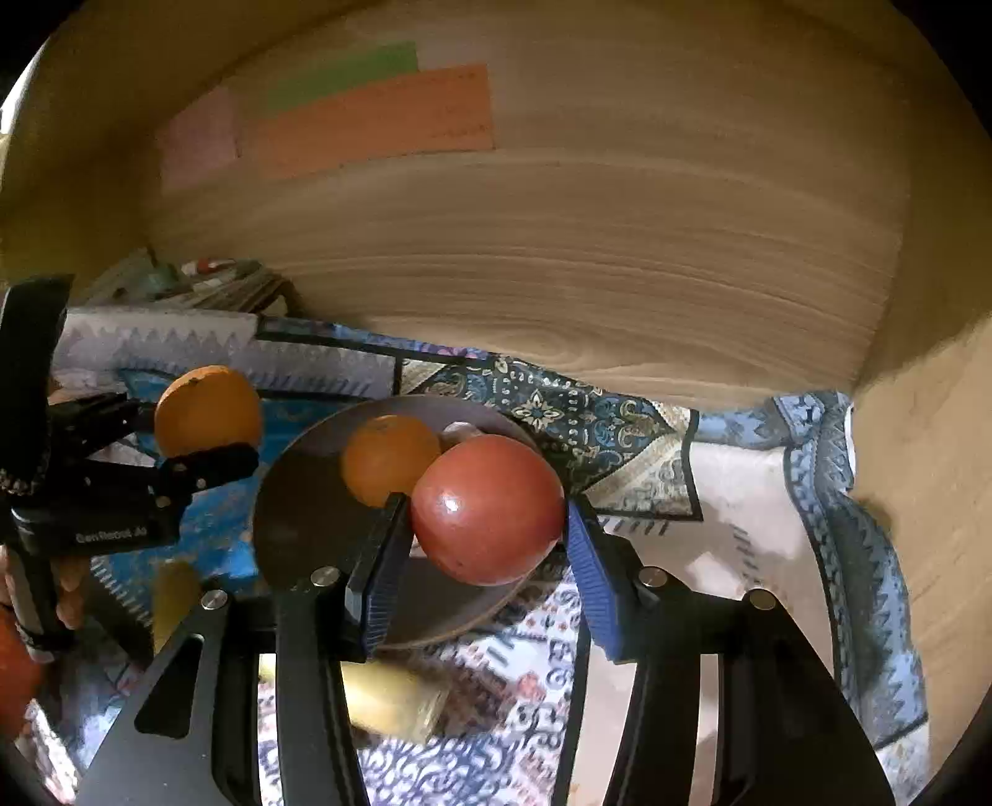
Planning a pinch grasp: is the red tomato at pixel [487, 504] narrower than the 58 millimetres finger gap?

yes

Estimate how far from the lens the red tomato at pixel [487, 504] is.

That's 0.10 metres.

